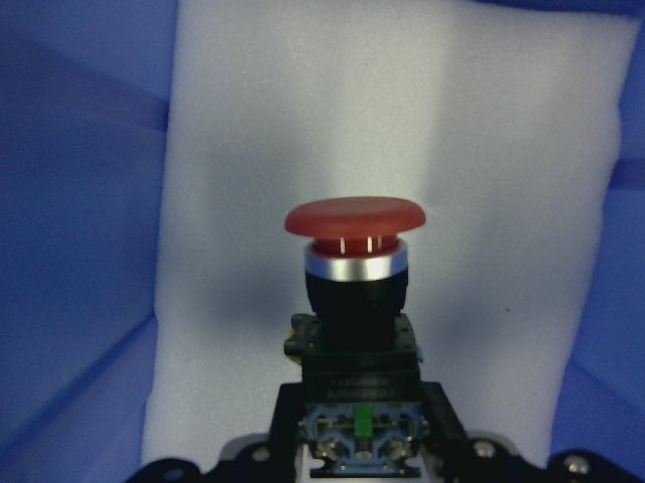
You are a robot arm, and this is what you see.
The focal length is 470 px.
* **jaw alignment to the foam near column 474, row 111 (inches; use signs: + is left and up):** (-2, 4)
* **horizontal and vertical fingertip correction for the glossy blue plastic bin near column 86, row 70 (inches; count left and up as positive):** (3, 4)
* **the foam near column 474, row 111 depth estimate (inches):** 7
